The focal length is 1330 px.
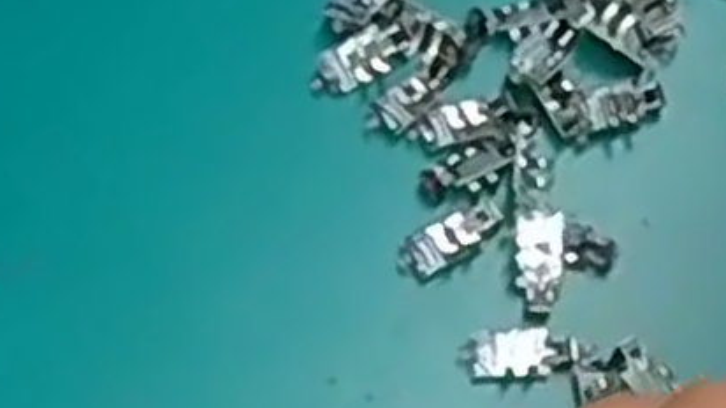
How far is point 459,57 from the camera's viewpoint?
1.080 ft

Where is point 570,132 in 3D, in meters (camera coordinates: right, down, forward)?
(0.050, -0.017, 0.321)

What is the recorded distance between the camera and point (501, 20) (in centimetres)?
33.5

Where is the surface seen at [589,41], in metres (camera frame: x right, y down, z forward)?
(0.057, -0.041, 0.329)

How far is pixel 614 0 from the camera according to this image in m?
0.334

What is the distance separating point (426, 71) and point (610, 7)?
0.165ft

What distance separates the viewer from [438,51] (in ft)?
1.080

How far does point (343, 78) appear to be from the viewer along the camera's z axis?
329 mm

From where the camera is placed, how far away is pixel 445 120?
12.73 inches

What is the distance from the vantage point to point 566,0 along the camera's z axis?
33.2 centimetres

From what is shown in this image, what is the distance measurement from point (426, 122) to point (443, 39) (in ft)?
0.073

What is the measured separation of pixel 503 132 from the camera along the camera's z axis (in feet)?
1.055

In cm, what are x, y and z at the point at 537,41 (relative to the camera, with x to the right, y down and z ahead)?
(4.4, -4.1, 33.1)

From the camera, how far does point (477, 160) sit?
0.319 m
